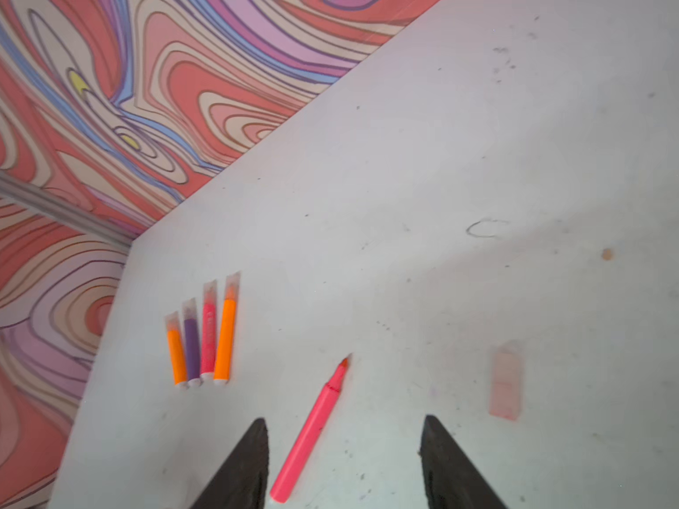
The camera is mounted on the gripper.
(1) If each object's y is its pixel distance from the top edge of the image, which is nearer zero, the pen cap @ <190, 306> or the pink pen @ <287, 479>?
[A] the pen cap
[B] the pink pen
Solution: A
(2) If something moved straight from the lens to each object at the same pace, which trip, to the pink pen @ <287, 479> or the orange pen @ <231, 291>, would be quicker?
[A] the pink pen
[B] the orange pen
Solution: A
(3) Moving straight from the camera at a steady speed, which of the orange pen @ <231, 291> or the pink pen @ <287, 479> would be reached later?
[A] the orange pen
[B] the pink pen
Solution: A
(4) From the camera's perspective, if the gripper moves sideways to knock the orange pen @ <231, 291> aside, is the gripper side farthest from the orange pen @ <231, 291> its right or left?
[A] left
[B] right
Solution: B
